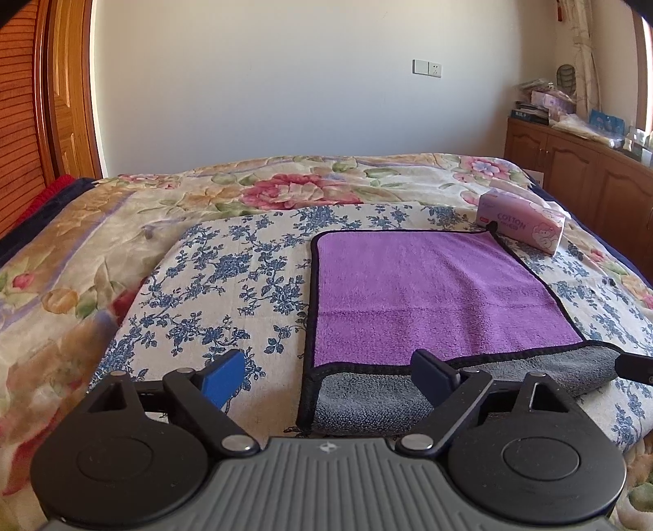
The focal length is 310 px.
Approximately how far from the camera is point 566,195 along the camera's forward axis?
1142mm

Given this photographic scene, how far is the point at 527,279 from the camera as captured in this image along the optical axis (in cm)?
32.9

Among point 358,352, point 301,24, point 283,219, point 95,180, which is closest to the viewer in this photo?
point 358,352

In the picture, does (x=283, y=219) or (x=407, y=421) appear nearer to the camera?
(x=407, y=421)

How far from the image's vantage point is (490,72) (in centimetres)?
131.1

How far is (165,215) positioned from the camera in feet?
1.892

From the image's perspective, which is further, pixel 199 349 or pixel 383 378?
pixel 199 349

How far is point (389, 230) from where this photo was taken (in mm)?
445

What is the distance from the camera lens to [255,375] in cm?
22.5

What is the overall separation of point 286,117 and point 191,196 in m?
1.046

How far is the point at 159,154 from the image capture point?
4.788 ft

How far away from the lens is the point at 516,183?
2.661ft

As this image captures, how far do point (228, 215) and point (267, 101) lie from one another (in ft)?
3.989

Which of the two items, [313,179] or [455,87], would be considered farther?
[455,87]

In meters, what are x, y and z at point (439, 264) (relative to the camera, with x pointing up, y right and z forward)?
(0.024, 0.136, 0.363)

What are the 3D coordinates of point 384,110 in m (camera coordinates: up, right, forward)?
(0.951, 0.299, 1.463)

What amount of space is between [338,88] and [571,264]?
4.785 feet

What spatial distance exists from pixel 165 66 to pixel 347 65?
1011 mm

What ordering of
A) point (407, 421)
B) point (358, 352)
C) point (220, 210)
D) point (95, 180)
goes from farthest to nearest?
point (95, 180), point (220, 210), point (358, 352), point (407, 421)

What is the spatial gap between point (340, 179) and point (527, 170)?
132.8 centimetres

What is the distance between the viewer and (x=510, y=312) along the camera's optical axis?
0.279 m

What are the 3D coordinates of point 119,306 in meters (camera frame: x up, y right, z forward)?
(-0.031, -0.272, 0.324)

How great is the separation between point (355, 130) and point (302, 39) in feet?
1.988
